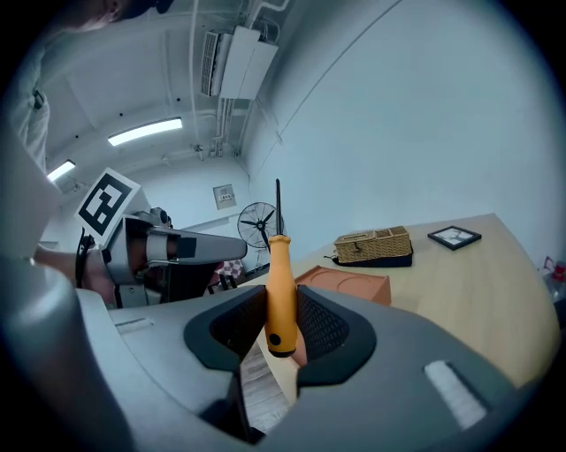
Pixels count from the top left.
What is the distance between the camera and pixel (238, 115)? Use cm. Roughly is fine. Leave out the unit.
199
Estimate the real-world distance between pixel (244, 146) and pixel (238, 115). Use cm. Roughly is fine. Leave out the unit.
82
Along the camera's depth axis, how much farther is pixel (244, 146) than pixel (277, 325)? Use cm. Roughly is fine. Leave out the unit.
268
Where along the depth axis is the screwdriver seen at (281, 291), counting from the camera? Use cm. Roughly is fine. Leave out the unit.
10
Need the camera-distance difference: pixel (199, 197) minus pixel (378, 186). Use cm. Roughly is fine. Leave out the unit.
185
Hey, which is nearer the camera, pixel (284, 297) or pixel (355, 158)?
pixel (284, 297)
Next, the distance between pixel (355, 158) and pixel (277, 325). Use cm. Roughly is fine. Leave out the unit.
109
